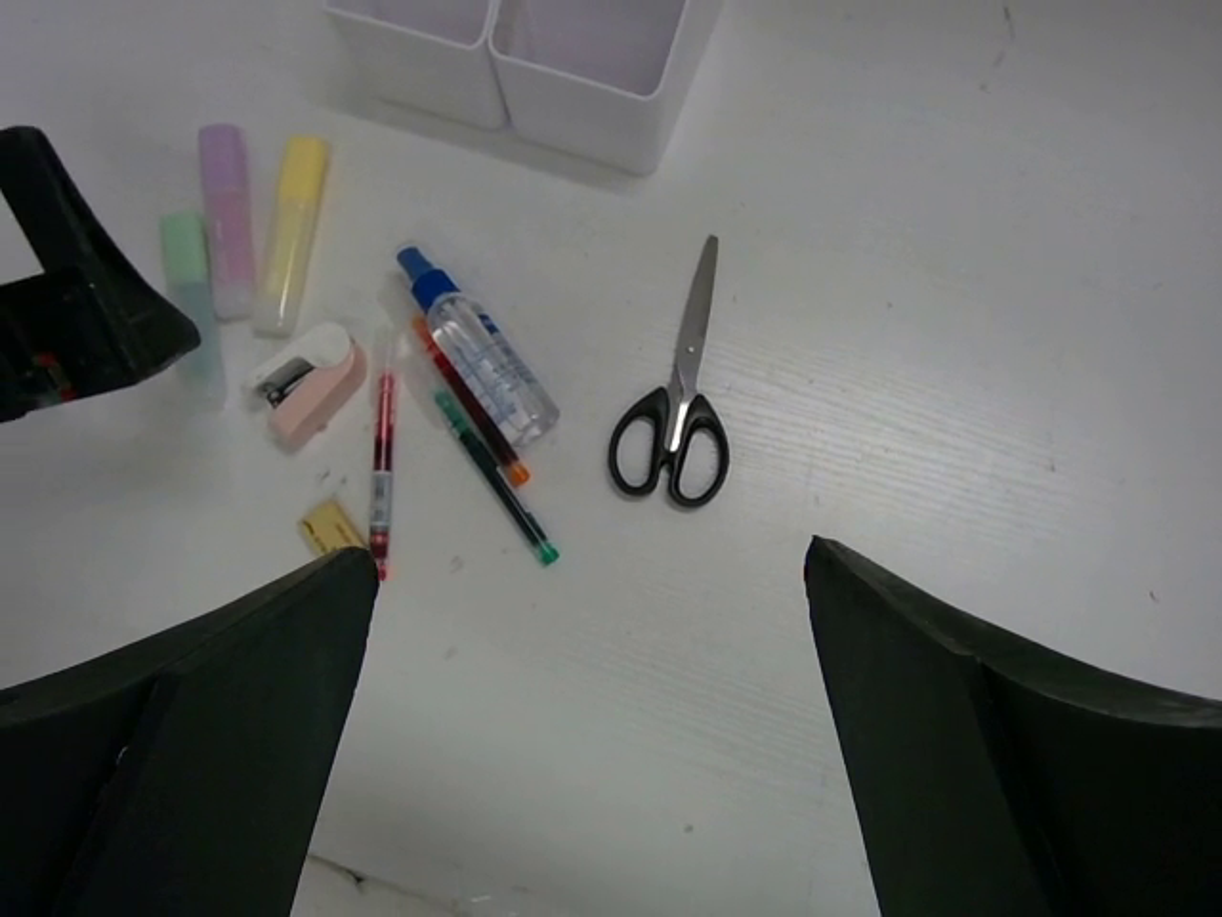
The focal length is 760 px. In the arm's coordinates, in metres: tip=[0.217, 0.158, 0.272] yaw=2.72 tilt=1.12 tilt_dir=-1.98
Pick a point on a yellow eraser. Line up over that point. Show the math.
Yellow eraser: pixel (329, 530)
Where the gripper would land: (622, 620)
Error right in the image ≈ -0.153 m
Error up in the image ≈ 0.046 m
Image right, in the arm's axes = (cos(yaw), sin(yaw)) = (cos(2.72), sin(2.72)) = (-0.912, 0.409)
Image up, in the arm's axes = (-sin(yaw), cos(yaw)) = (-0.409, -0.912)
Move = error right × image right + error up × image up = -0.153 × (-0.912, 0.409) + 0.046 × (-0.409, -0.912) = (0.121, -0.105) m
Goal = tip + move = (0.217, 0.158) + (0.121, -0.105) = (0.338, 0.053) m
Length of the move = √(0.121² + (-0.105)²) = 0.160 m
Lined up to begin with (within 0.02 m)? 0.160 ≥ 0.02, so no
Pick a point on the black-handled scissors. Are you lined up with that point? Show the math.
Black-handled scissors: pixel (680, 415)
Where the gripper would land: (622, 620)
Error right in the image ≈ 0.032 m
Error up in the image ≈ 0.107 m
Image right, in the arm's axes = (cos(yaw), sin(yaw)) = (cos(2.72), sin(2.72)) = (-0.912, 0.409)
Image up, in the arm's axes = (-sin(yaw), cos(yaw)) = (-0.409, -0.912)
Move = error right × image right + error up × image up = 0.032 × (-0.912, 0.409) + 0.107 × (-0.409, -0.912) = (-0.073, -0.084) m
Goal = tip + move = (0.217, 0.158) + (-0.073, -0.084) = (0.144, 0.074) m
Length of the move = √((-0.073)² + (-0.084)²) = 0.111 m
Lined up (within 0.02 m)? 0.111 ≥ 0.02, so no
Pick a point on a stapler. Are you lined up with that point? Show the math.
Stapler: pixel (316, 373)
Where the gripper would land: (622, 620)
Error right in the image ≈ -0.162 m
Error up in the image ≈ 0.128 m
Image right, in the arm's axes = (cos(yaw), sin(yaw)) = (cos(2.72), sin(2.72)) = (-0.912, 0.409)
Image up, in the arm's axes = (-sin(yaw), cos(yaw)) = (-0.409, -0.912)
Move = error right × image right + error up × image up = -0.162 × (-0.912, 0.409) + 0.128 × (-0.409, -0.912) = (0.095, -0.183) m
Goal = tip + move = (0.217, 0.158) + (0.095, -0.183) = (0.312, -0.025) m
Length of the move = √(0.095² + (-0.183)²) = 0.206 m
Lined up (within 0.02 m)? 0.206 ≥ 0.02, so no
